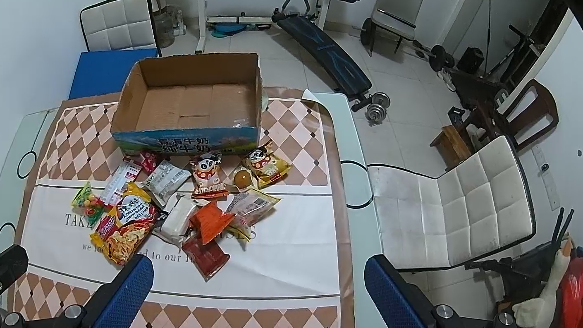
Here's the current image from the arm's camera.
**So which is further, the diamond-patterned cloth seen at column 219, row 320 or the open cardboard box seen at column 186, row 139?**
open cardboard box

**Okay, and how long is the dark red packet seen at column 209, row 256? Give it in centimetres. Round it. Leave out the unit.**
10

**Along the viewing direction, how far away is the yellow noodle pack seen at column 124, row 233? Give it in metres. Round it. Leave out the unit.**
0.49

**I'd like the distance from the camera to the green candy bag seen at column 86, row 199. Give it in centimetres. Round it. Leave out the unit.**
52

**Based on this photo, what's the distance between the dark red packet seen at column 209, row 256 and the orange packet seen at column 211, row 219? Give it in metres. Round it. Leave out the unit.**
0.08

